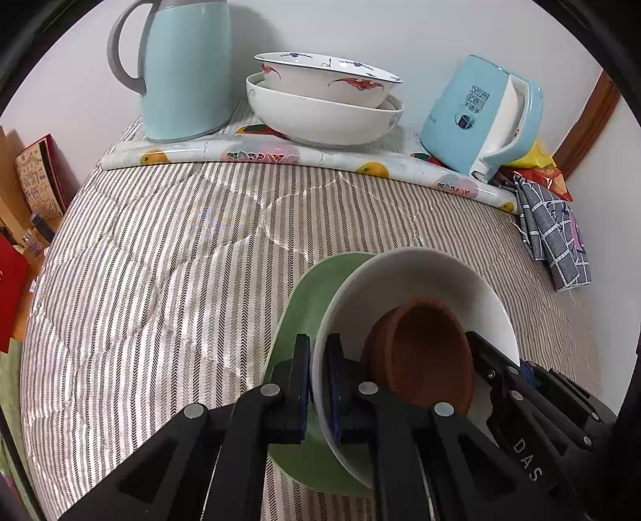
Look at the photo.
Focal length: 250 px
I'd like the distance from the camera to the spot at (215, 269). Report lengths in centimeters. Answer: 17.6 centimeters
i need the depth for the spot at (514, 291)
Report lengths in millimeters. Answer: 229 millimeters
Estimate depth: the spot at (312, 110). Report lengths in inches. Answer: 7.4 inches
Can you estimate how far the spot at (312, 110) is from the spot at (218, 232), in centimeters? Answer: 13.9 centimeters
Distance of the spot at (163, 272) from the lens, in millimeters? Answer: 166 millimeters
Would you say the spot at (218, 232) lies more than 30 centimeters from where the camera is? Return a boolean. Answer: False
